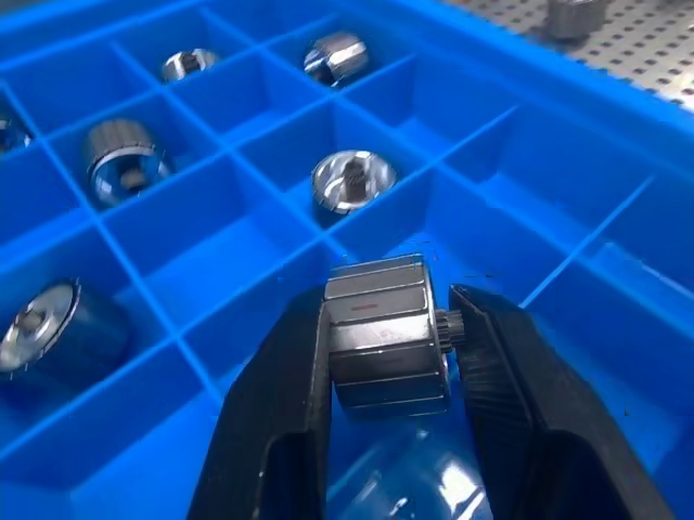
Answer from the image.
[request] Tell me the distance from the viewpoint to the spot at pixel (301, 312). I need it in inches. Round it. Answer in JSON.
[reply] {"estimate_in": 3}
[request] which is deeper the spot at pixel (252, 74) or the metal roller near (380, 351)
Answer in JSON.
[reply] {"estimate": "spot at pixel (252, 74)"}
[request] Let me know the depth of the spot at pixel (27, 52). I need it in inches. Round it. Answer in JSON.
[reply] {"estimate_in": 7}
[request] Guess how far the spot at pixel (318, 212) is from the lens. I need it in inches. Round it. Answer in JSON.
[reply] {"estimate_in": 7}
